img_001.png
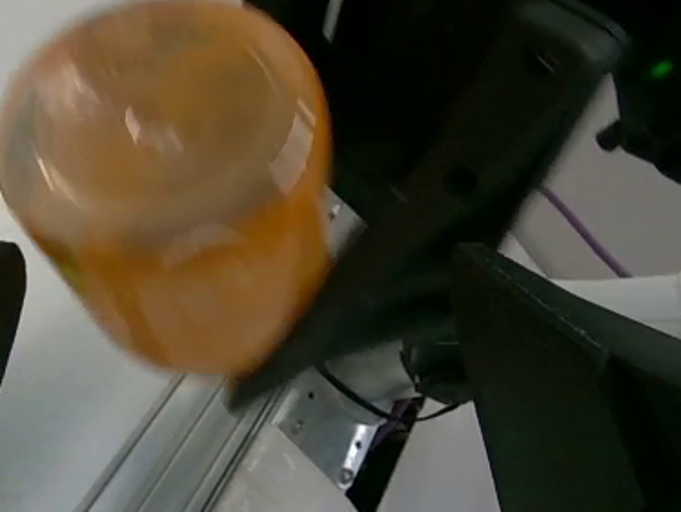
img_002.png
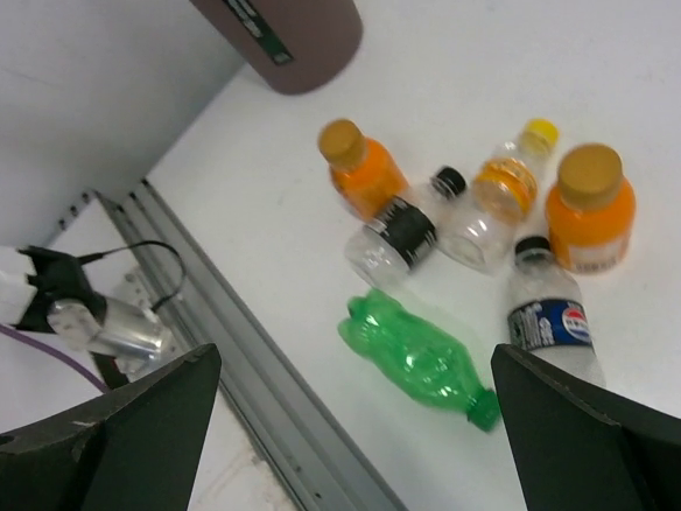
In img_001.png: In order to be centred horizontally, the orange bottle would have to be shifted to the right.
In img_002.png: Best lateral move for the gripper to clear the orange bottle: left.
